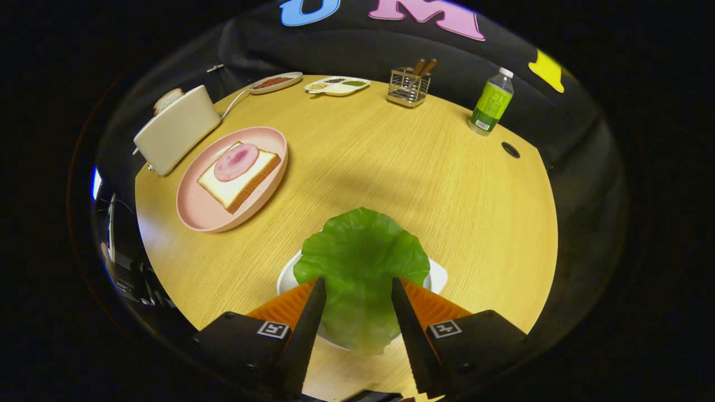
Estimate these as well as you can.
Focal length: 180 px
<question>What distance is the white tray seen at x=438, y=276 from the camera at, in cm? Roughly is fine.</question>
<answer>Roughly 17 cm.</answer>
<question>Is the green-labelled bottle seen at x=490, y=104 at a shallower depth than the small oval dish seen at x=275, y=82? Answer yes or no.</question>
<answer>Yes.</answer>
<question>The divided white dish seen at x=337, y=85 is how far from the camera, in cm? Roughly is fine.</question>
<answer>Looks like 38 cm.</answer>
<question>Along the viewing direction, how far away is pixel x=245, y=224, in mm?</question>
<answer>The depth is 199 mm.</answer>
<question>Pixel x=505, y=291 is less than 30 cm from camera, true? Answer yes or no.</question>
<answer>Yes.</answer>
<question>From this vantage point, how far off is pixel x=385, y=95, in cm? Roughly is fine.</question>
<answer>Its depth is about 38 cm.</answer>
